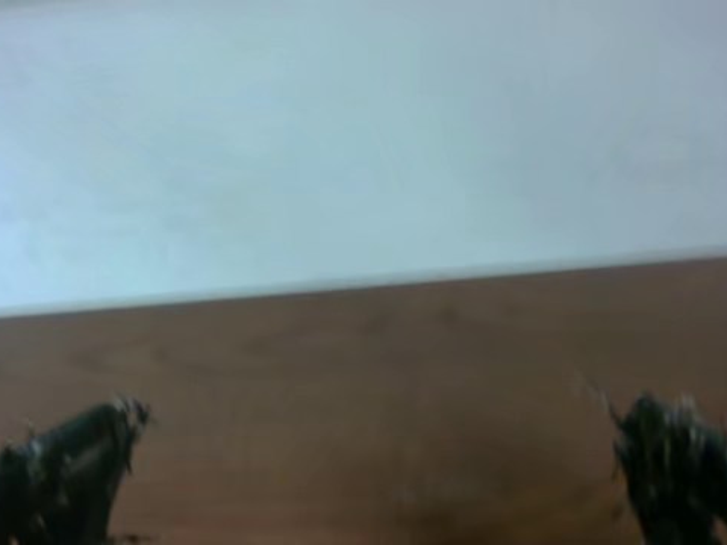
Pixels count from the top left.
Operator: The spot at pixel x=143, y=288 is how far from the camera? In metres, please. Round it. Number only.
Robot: 0.64
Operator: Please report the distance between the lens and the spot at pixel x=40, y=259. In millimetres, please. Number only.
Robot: 611
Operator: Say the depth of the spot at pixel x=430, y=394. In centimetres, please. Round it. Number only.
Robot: 47
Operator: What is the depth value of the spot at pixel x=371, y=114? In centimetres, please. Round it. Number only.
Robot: 54
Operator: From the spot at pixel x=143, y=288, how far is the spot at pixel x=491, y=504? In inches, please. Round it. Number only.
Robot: 19
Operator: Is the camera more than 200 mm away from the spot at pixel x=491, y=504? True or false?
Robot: True
